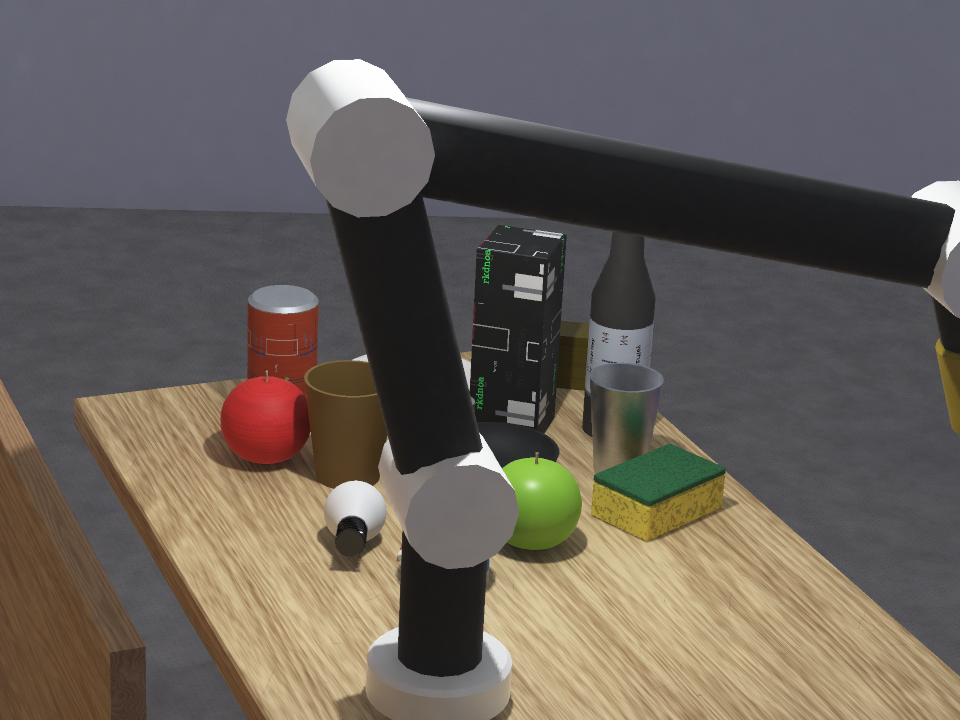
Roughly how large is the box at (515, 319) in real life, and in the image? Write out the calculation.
True span ≈ 18.1 cm
Edges: (509, 422), (522, 228)
Span in the image = √((522 - 509)² + (422 - 228)²) = 194 px
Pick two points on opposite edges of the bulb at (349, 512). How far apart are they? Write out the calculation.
True span ≈ 5.2 cm
Edges: (329, 495), (375, 535)
Span in the image = √((375 - 329)² + (535 - 495)²) = 61 px
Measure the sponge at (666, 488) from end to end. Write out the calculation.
True span ≈ 12.2 cm
Edges: (596, 517), (722, 466)
Span in the image = √((722 - 596)² + (517 - 466)²) = 136 px
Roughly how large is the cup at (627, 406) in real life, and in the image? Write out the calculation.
True span ≈ 9.2 cm
Edges: (627, 363), (627, 460)
Span in the image = 460 - 363 = 97 px
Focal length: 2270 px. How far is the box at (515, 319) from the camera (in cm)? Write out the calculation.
Depth = focal length × true span / span in the image = 2270 × 18.1 / 194 = 211.8 cm
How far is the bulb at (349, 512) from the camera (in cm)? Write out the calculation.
Depth = focal length × true span / span in the image = 2270 × 5.2 / 61 = 193.5 cm
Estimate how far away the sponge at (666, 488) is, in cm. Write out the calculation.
Depth = focal length × true span / span in the image = 2270 × 12.2 / 136 = 203.6 cm
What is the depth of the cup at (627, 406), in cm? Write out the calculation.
Depth = focal length × true span / span in the image = 2270 × 9.2 / 97 = 215.3 cm
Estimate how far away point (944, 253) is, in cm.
165.5
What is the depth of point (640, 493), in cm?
195.9
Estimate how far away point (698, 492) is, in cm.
199.4
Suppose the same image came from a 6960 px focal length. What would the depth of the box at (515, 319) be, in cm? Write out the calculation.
Depth = focal length × true span / span in the image = 6960 × 18.1 / 194 = 649.4 cm
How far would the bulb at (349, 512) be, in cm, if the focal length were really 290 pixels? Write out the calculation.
Depth = focal length × true span / span in the image = 290 × 5.2 / 61 = 24.7 cm
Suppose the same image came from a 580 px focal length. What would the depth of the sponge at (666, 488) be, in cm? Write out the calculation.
Depth = focal length × true span / span in the image = 580 × 12.2 / 136 = 52.0 cm
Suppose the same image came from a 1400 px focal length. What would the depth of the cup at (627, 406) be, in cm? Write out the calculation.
Depth = focal length × true span / span in the image = 1400 × 9.2 / 97 = 132.8 cm
